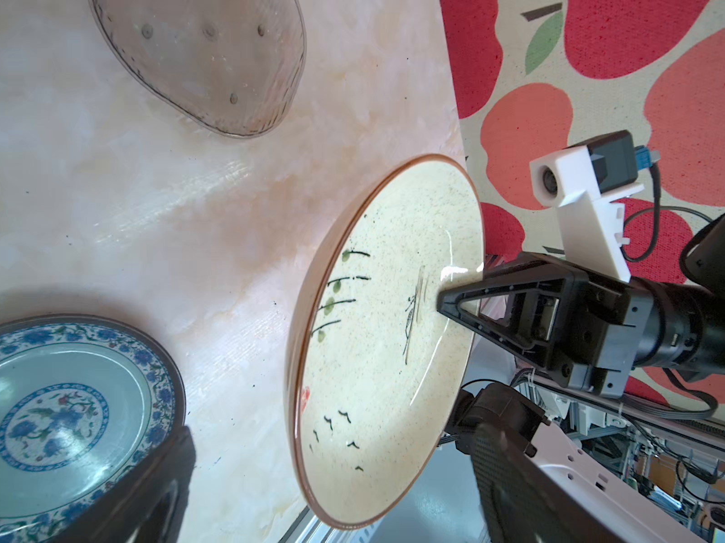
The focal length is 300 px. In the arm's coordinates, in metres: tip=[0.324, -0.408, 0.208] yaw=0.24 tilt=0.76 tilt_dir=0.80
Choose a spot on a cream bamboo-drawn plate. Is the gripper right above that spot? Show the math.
Cream bamboo-drawn plate: at (376, 353)
Spot straight below the gripper: (304, 418)
Offset right in the picture ≈ 0.082 m
Offset up in the picture ≈ -0.010 m (measured parallel to the ground, though from here the point appears above the landing spot)
Picture right, in the arm's axes = (cos(yaw), sin(yaw)) = (cos(0.24), sin(0.24)) = (0.971, 0.238)
Picture up, in the arm's axes = (-sin(yaw), cos(yaw)) = (-0.238, 0.971)
Move = offset right × picture right + offset up × picture up = 0.082 × (0.971, 0.238) + (-0.010) × (-0.238, 0.971) = (0.082, 0.010) m
Target = tip + move = (0.324, -0.408) + (0.082, 0.010) = (0.406, -0.398) m
Distance to move = √(0.082² + 0.010²) = 0.083 m
Lined up (within 0.02 m)? 0.083 ≥ 0.02, so no
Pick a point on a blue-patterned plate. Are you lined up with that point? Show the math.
Blue-patterned plate: at (44, 406)
Spot straight below the gripper: (304, 418)
Offset right in the picture ≈ -0.082 m
Offset up in the picture ≈ -0.042 m (measured parallel to the ground, though from here the point appears above the landing spot)
Picture right, in the arm's axes = (cos(yaw), sin(yaw)) = (cos(0.24), sin(0.24)) = (0.971, 0.238)
Picture up, in the arm's axes = (-sin(yaw), cos(yaw)) = (-0.238, 0.971)
Move = offset right × picture right + offset up × picture up = -0.082 × (0.971, 0.238) + (-0.042) × (-0.238, 0.971) = (-0.070, -0.060) m
Target = tip + move = (0.324, -0.408) + (-0.070, -0.060) = (0.254, -0.468) m
Distance to move = √((-0.070)² + (-0.060)²) = 0.092 m
Lined up (within 0.02 m)? 0.092 ≥ 0.02, so no
